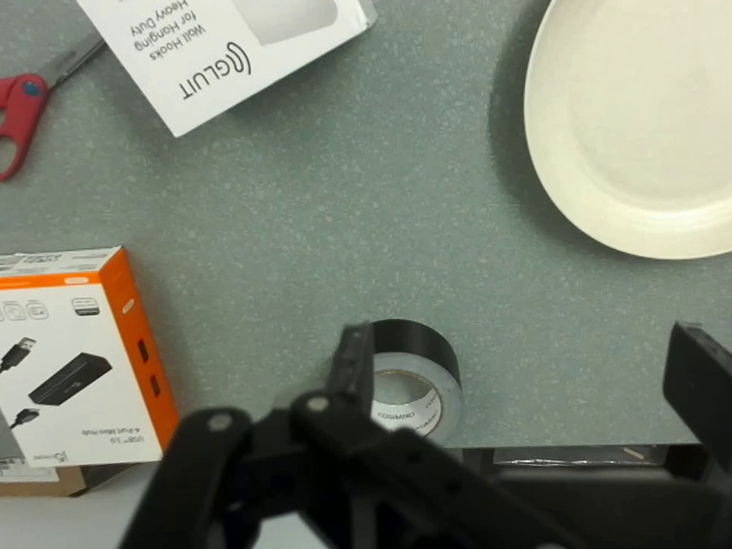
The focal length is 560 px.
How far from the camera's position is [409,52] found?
393 mm

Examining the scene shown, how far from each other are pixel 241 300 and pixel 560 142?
0.957ft

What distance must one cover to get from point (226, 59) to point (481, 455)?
0.463 metres

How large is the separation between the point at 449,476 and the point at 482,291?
1.301 ft

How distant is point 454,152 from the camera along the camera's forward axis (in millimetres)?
422

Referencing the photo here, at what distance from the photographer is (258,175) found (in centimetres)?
44.2

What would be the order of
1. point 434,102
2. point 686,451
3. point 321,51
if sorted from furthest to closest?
1. point 686,451
2. point 434,102
3. point 321,51

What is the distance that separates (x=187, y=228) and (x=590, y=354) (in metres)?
0.365

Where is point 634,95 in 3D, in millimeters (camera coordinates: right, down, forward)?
(192, -128, 388)

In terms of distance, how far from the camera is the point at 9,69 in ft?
1.376

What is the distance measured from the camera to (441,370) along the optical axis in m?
0.451

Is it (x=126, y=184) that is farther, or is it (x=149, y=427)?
(x=149, y=427)

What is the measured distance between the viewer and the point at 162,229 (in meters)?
0.469

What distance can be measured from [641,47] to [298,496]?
386mm

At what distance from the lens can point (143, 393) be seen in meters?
0.495

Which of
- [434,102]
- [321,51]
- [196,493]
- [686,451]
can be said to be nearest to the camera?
[196,493]

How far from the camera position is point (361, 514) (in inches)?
3.81

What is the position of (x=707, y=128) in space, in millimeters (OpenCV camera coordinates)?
(251, -108, 395)

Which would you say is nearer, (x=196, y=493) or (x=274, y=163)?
(x=196, y=493)

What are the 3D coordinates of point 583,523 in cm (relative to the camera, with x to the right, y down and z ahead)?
(3.3, 3.8, 8.3)

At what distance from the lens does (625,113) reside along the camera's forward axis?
1.293 ft

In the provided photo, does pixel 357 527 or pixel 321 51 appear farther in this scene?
pixel 321 51

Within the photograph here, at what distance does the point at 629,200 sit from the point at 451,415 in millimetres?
227
